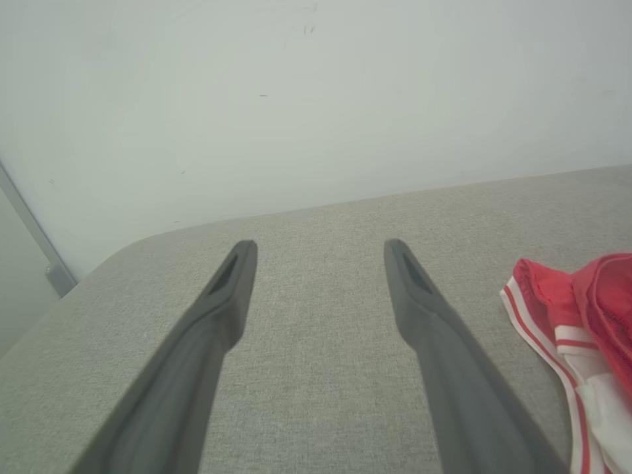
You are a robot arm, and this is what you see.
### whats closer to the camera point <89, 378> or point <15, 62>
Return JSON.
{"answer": "point <89, 378>"}

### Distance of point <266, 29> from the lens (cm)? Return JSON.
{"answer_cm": 54.9}

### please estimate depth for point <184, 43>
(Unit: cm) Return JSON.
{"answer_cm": 56.8}

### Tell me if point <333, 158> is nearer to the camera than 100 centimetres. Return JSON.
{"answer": true}

